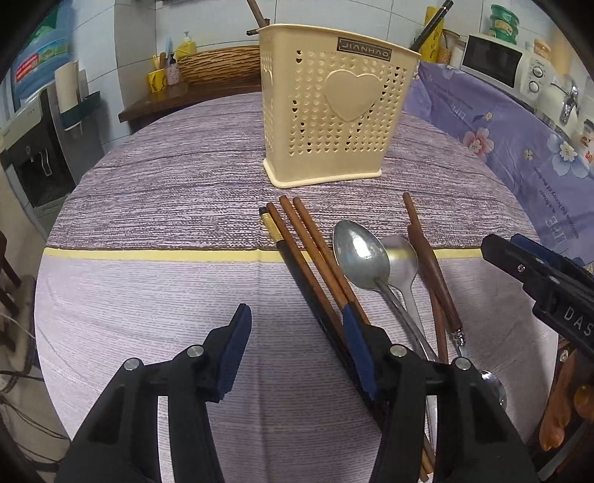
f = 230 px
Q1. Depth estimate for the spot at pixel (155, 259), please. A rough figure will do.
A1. Approx. 6 inches.

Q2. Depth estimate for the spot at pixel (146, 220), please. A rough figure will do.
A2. Approx. 7 inches.

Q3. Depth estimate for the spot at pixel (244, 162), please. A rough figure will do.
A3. Approx. 10 inches.

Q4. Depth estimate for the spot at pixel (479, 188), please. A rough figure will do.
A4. Approx. 10 inches.

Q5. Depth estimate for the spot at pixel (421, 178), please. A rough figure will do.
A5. Approx. 10 inches.

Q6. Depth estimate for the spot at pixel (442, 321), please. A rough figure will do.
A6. Approx. 5 inches.

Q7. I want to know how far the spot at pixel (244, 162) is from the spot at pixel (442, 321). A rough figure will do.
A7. Approx. 10 inches.

